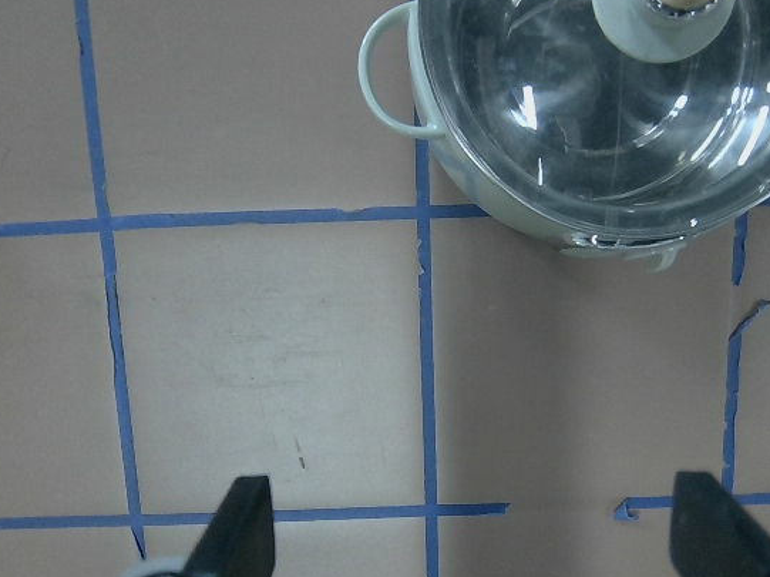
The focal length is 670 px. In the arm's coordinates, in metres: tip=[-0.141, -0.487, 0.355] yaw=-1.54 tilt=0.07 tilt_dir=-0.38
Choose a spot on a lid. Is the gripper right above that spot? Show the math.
Lid: pixel (631, 150)
Going straight down, the gripper lands at: (435, 316)
Error right in the image: about 0.131 m
Error up in the image: about 0.115 m
Image right, in the arm's axes = (cos(yaw), sin(yaw)) = (cos(-1.54), sin(-1.54)) = (0.031, -1.000)
Image up, in the arm's axes = (-sin(yaw), cos(yaw)) = (1.000, 0.031)
Move = error right * image right + error up * image up = 0.131 * (0.031, -1.000) + 0.115 * (1.000, 0.031) = (0.119, -0.127) m
Goal = tip + move = (-0.141, -0.487) + (0.119, -0.127) = (-0.022, -0.614) m
Distance to move = sqrt(0.119^2 + (-0.127)^2) = 0.174 m
Lined up (within 0.02 m)? 0.174 >= 0.02, so no
